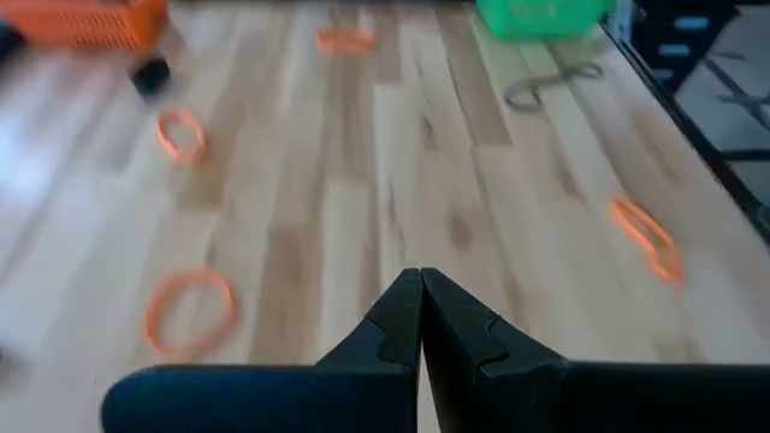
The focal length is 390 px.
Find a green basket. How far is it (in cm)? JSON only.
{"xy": [522, 19], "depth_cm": 47.3}
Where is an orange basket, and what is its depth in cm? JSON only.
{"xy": [89, 24], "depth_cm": 42.2}
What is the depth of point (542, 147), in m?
0.38
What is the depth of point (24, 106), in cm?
38.8
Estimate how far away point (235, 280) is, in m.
0.28
